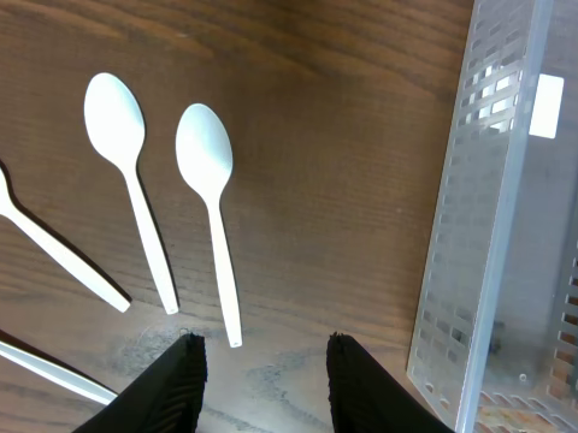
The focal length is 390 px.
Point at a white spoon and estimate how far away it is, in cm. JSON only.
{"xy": [204, 150], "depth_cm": 26.9}
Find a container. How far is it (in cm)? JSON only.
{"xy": [528, 355], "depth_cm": 29.2}
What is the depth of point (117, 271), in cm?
26.8
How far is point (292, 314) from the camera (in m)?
0.28
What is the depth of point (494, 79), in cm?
23.1
